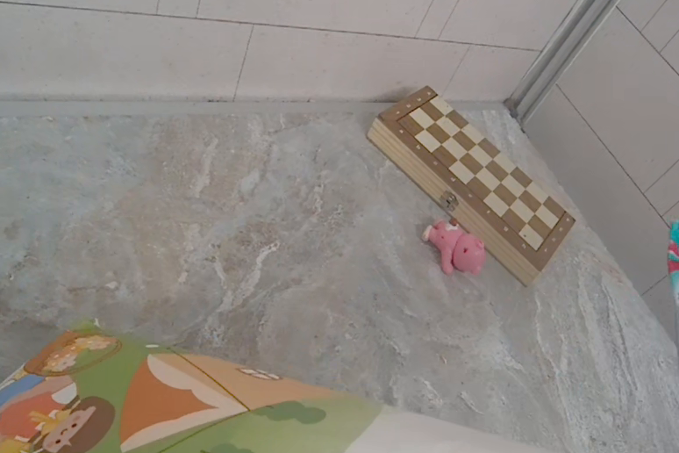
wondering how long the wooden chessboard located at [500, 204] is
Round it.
24 centimetres
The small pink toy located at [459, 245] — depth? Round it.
61 centimetres
